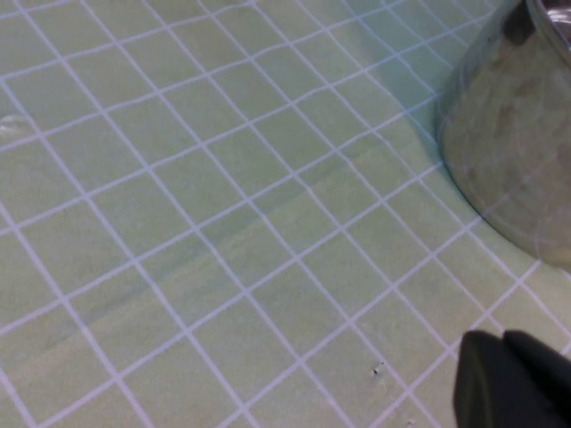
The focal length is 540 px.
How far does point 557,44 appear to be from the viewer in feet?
0.916

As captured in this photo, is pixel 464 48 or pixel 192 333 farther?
pixel 464 48

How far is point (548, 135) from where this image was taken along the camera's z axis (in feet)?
0.996

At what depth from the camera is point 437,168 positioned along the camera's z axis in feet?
1.255

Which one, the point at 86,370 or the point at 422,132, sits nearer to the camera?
the point at 86,370

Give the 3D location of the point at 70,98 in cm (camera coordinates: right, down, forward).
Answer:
(-12.7, -7.6, 32.3)

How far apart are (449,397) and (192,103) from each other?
0.233 metres

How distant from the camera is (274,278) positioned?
30.2 centimetres

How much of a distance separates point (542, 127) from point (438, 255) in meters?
0.096

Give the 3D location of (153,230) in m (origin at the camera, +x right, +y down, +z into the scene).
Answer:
(-0.071, 0.003, 0.296)

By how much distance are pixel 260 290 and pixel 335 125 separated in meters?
0.141

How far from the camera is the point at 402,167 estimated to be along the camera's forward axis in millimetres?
374

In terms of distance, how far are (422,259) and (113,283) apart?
184 mm

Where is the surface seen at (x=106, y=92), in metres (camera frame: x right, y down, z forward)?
(-0.108, -0.082, 0.333)

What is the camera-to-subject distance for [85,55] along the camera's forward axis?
0.343 m

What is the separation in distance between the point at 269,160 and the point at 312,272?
80mm

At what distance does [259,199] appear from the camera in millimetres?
326

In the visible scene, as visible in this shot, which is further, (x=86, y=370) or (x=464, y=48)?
(x=464, y=48)

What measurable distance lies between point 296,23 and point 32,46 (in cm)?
18.9

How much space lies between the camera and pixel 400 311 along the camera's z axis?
315mm

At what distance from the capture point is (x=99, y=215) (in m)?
0.292
